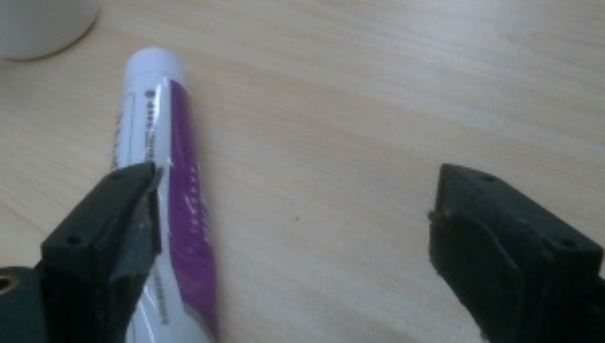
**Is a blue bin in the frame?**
No

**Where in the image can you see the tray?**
I'd need a view that shows the tray, and this one doesn't.

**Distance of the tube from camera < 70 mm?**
No

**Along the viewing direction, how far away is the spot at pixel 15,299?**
56 mm

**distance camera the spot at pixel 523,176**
172 mm

